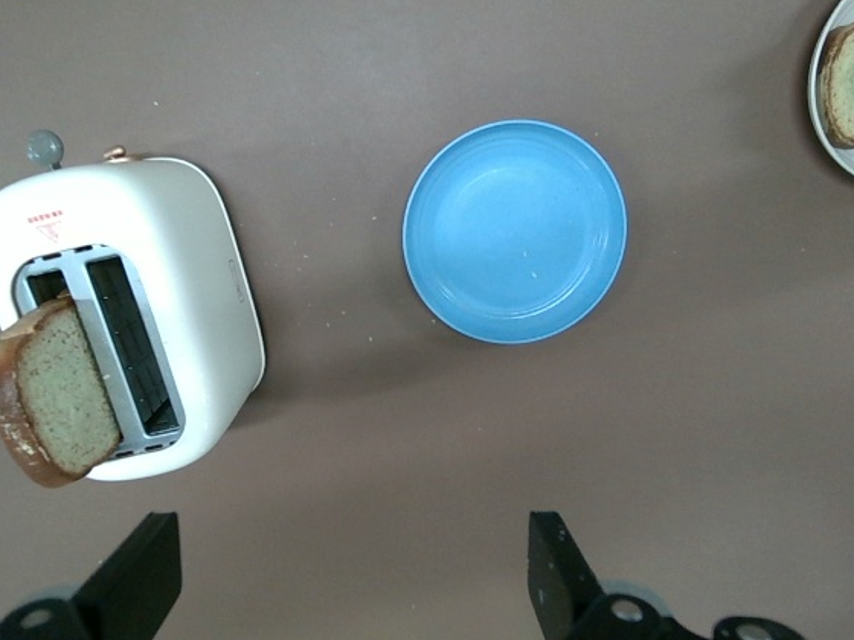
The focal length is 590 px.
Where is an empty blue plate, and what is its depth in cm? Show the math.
Pixel: (517, 230)
Edge pixels: (403, 232), (627, 232)
Span in the image = 627 - 403 = 224 px
Actual span ≈ 19.9 cm
Distance from the camera = focal length * actual span / span in the image = 590 * 19.9 / 224 = 52.4 cm
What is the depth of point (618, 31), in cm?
50.4
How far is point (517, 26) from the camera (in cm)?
50.2
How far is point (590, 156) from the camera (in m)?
0.507
